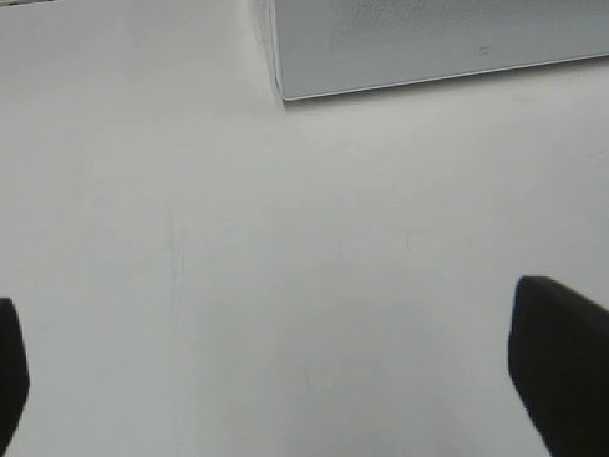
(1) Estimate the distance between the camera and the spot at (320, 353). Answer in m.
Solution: 0.401 m.
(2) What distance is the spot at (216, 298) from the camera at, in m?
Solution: 0.429 m.
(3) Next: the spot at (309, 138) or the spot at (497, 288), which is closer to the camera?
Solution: The spot at (497, 288).
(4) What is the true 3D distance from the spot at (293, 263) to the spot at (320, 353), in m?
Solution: 0.071 m.
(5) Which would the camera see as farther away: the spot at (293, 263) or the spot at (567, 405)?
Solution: The spot at (293, 263).
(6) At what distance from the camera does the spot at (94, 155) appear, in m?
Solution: 0.522 m.
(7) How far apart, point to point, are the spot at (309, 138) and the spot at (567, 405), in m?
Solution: 0.426 m.
